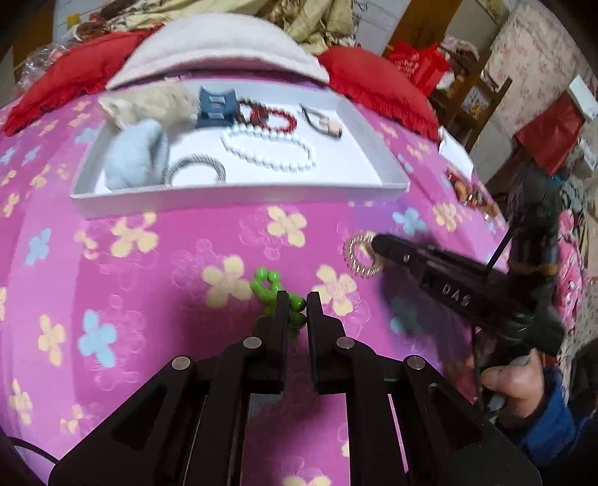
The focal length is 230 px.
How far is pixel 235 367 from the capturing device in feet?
0.212

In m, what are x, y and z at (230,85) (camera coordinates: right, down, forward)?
(-0.092, -0.224, 0.259)

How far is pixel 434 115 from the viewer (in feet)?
1.380

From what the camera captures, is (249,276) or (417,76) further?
(417,76)

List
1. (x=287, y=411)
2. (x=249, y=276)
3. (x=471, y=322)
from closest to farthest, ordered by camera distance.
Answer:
(x=471, y=322) → (x=287, y=411) → (x=249, y=276)

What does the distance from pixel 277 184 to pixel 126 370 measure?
0.584ft

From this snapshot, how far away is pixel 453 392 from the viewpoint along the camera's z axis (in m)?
0.047

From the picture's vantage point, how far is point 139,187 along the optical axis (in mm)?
144

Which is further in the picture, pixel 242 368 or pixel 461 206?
pixel 461 206

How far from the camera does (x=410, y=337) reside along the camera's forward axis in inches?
6.84

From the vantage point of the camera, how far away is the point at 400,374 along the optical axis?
64mm

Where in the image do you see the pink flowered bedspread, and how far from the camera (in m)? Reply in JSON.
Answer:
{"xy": [157, 299], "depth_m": 0.135}

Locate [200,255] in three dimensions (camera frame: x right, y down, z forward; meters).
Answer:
(-0.071, 0.008, 0.161)

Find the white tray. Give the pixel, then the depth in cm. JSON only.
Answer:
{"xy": [239, 194], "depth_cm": 17.8}

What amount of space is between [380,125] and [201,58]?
0.351 metres

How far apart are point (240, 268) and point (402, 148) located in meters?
0.351

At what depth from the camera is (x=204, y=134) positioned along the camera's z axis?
0.735 ft

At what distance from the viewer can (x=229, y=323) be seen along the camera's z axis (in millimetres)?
144

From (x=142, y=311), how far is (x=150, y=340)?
20 millimetres
